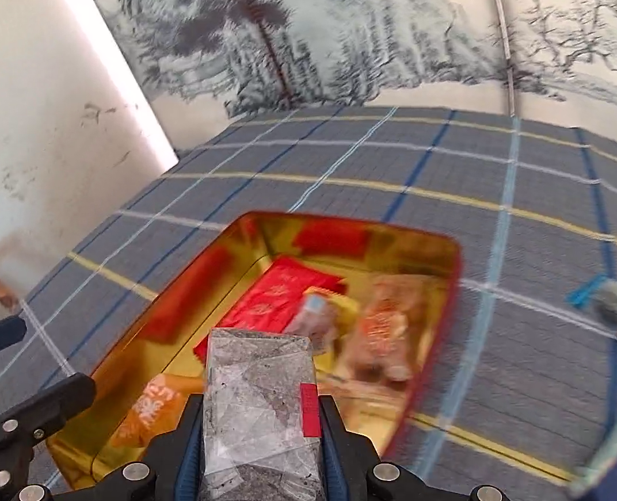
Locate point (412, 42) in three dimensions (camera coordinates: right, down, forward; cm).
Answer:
(21.2, -41.0, 58.7)

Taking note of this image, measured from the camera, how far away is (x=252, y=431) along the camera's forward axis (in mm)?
89

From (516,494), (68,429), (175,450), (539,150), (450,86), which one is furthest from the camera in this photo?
(450,86)

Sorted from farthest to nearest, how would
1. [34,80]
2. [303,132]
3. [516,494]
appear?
[34,80] > [303,132] > [516,494]

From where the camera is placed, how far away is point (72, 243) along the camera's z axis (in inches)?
36.20

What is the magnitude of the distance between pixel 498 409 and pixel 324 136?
456mm

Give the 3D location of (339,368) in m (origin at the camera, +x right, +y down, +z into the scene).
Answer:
(0.019, 0.068, 0.197)

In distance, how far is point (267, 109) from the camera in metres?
0.844

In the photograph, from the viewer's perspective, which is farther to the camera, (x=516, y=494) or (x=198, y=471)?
(x=516, y=494)

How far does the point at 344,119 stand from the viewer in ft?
1.896

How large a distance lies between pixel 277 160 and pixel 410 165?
0.192 metres

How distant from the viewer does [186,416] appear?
90 millimetres

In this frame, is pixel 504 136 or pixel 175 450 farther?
pixel 504 136

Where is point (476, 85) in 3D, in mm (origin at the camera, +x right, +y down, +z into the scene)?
(331, -329, 582)

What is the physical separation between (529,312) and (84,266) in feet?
1.655

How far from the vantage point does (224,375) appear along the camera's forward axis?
0.101 meters

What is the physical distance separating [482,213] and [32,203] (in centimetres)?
107.1

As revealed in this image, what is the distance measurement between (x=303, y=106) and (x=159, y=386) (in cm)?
75.5

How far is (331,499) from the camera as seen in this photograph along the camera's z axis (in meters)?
0.074

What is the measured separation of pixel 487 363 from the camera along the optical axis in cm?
18.7

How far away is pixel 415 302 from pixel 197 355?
15.4 centimetres

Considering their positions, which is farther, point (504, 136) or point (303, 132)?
point (303, 132)

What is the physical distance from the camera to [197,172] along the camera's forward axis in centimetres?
55.6
